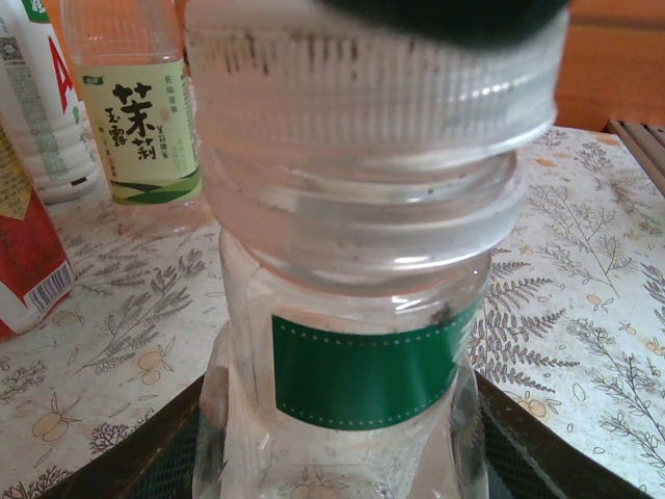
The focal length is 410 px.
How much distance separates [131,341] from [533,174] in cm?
39.3

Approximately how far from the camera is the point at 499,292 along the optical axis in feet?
0.847

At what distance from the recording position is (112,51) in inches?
8.57

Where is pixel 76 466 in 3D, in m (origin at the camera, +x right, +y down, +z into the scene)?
(-0.102, 0.086, 0.159)

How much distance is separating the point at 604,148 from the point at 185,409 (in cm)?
57.0

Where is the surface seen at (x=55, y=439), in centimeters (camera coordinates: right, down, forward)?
(-11.6, 8.0, 16.7)

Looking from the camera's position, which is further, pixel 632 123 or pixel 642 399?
pixel 632 123

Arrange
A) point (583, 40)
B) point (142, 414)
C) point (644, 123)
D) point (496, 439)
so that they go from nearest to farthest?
point (496, 439)
point (142, 414)
point (583, 40)
point (644, 123)

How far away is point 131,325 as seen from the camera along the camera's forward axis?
0.726 ft

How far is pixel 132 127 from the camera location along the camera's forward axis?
24.1 cm

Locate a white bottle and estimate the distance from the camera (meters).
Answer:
[36, 114], 0.287 meters

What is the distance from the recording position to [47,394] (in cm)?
18.4

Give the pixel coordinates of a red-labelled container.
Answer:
(26, 260)

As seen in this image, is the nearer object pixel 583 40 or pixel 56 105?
pixel 56 105

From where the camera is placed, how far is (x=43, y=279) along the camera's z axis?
214mm

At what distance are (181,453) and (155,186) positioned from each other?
0.232 m

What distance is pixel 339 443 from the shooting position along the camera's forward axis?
6.5 centimetres

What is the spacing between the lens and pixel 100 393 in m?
0.186

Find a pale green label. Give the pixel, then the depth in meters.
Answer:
(140, 114), 0.238 meters

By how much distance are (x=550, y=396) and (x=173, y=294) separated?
0.212 meters
